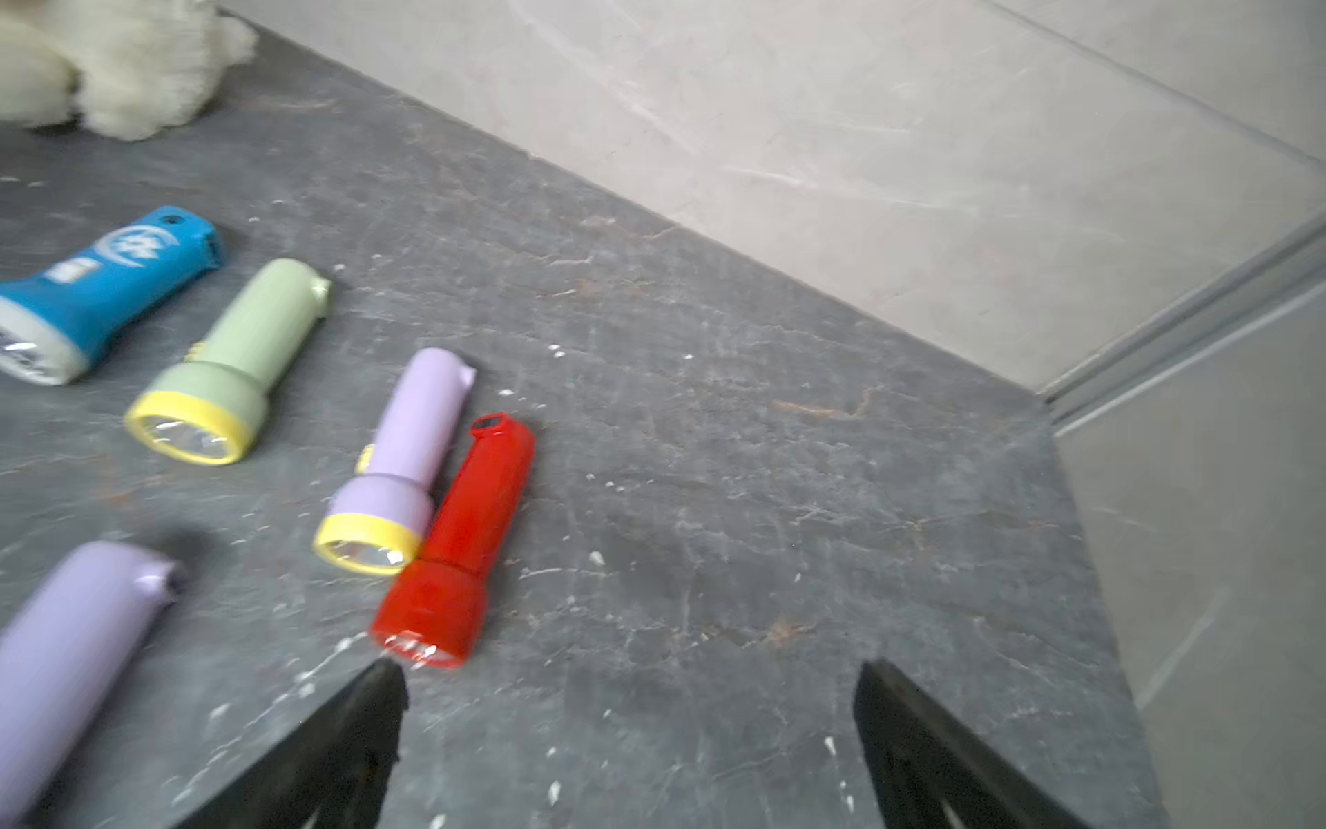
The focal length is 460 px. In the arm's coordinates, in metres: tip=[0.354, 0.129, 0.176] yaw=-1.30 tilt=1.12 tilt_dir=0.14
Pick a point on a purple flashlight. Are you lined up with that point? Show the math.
Purple flashlight: pixel (99, 577)
Where the gripper would land if lowered straight down: (546, 740)
Gap right in the picture ≈ -0.194 m
Gap up in the picture ≈ 0.046 m
Picture right, in the arm's axes = (cos(yaw), sin(yaw)) = (cos(-1.30), sin(-1.30)) = (0.267, -0.964)
Picture up, in the arm's axes = (-sin(yaw), cos(yaw)) = (0.964, 0.267)
Move = gap right × picture right + gap up × picture up = -0.194 × (0.267, -0.964) + 0.046 × (0.964, 0.267) = (-0.007, 0.199) m
Target = tip + move = (0.354, 0.129) + (-0.007, 0.199) = (0.347, 0.328) m
Distance to move = √((-0.007)² + 0.199²) = 0.199 m
Lined up (within 0.02 m)? 0.199 ≥ 0.02, so no
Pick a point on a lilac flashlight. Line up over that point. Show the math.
Lilac flashlight: pixel (375, 525)
Where the gripper would land if lowered straight down: (546, 740)
Gap right in the picture ≈ -0.093 m
Gap up in the picture ≈ 0.073 m
Picture right, in the arm's axes = (cos(yaw), sin(yaw)) = (cos(-1.30), sin(-1.30)) = (0.267, -0.964)
Picture up, in the arm's axes = (-sin(yaw), cos(yaw)) = (0.964, 0.267)
Move = gap right × picture right + gap up × picture up = -0.093 × (0.267, -0.964) + 0.073 × (0.964, 0.267) = (0.046, 0.109) m
Target = tip + move = (0.354, 0.129) + (0.046, 0.109) = (0.400, 0.238) m
Distance to move = √(0.046² + 0.109²) = 0.118 m
Already lined up (within 0.02 m)? 0.118 ≥ 0.02, so no
